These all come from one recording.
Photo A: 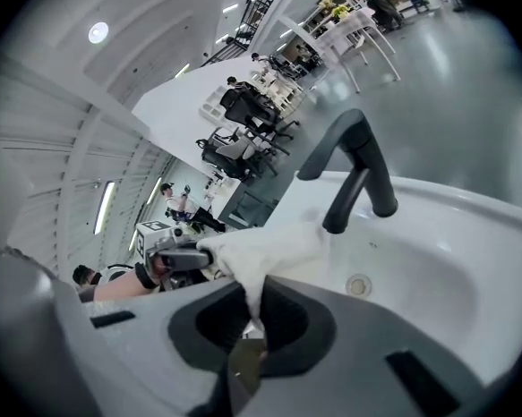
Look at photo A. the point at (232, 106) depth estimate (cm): 157.0
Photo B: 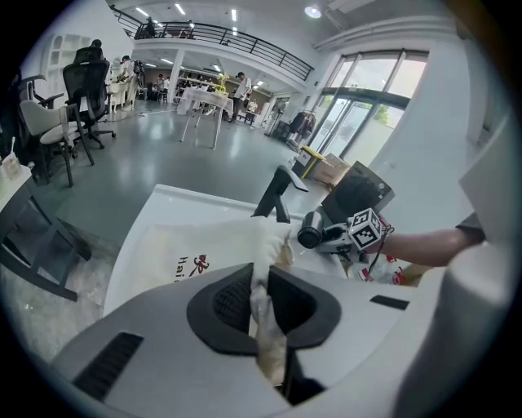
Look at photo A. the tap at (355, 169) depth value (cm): 14.1
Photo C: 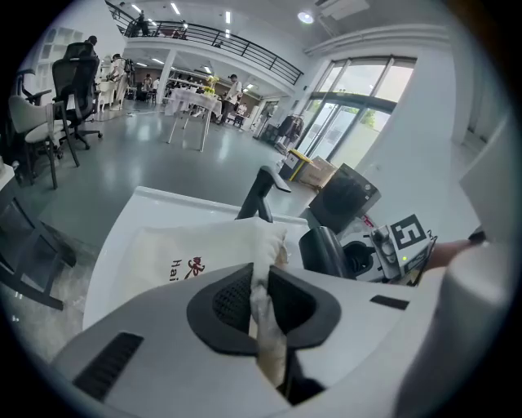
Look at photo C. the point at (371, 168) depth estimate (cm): 165.3
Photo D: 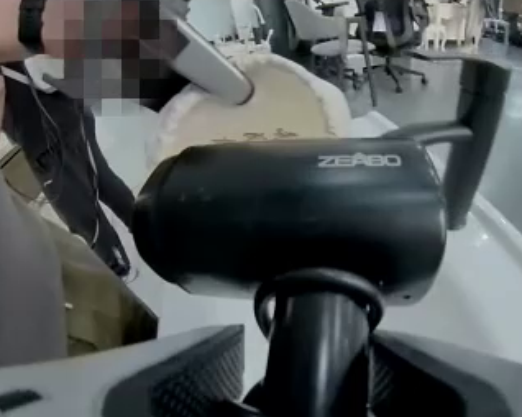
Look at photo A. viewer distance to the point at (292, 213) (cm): 39.7
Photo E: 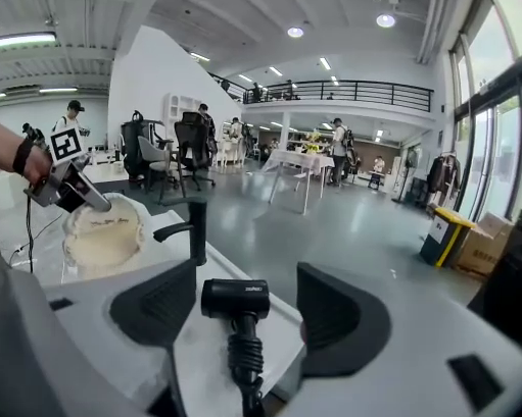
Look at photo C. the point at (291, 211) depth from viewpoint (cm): 154.5
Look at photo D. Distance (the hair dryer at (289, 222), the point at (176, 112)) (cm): 16.1
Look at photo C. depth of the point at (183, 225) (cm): 26.0
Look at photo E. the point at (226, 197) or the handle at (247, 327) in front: handle at (247, 327)
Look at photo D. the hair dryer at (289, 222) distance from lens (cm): 8.9
